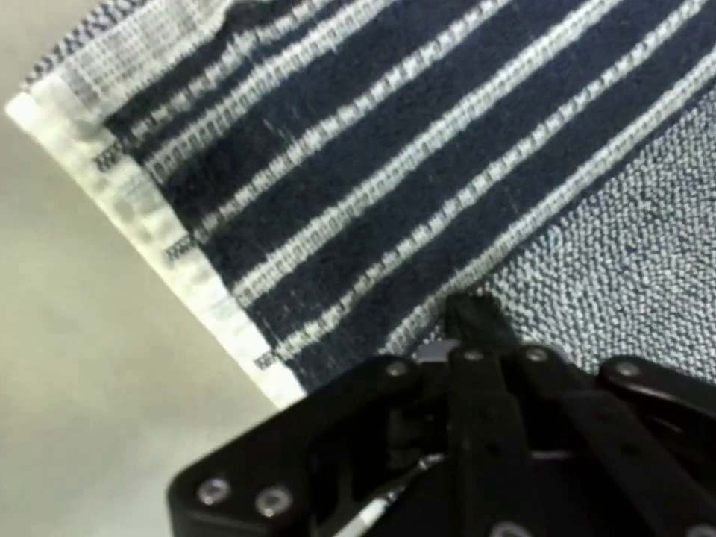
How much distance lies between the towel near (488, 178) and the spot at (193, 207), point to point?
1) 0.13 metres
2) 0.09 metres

2

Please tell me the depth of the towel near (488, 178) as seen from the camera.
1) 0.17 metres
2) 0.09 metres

1

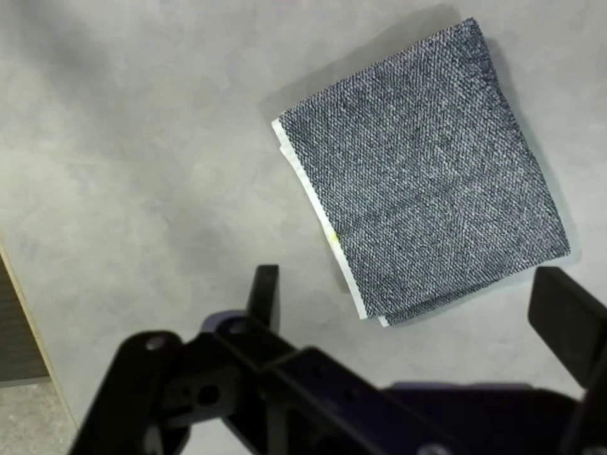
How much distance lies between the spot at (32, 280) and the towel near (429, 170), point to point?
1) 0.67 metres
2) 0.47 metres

2

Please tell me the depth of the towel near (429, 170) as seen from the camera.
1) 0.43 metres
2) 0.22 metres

1

